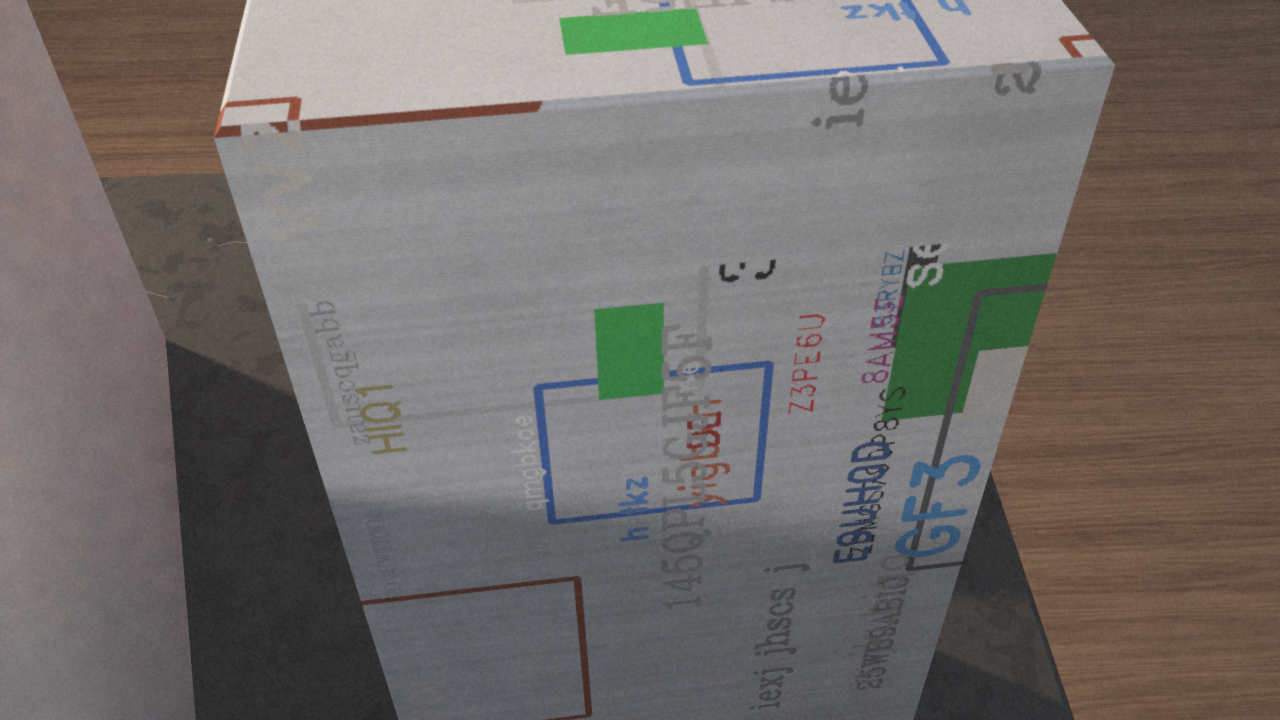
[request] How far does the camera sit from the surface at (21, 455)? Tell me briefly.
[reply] The depth is 17.6 centimetres.
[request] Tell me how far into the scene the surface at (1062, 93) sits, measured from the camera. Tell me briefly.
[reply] Around 12.6 centimetres.
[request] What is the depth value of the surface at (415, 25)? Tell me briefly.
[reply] Looks like 13.1 centimetres.
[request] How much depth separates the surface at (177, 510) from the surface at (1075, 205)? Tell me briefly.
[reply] 133.6 centimetres.
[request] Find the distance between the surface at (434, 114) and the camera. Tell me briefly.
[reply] It's roughly 11.8 centimetres from the lens.
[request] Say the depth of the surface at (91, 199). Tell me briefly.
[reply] Its depth is about 28.0 centimetres.
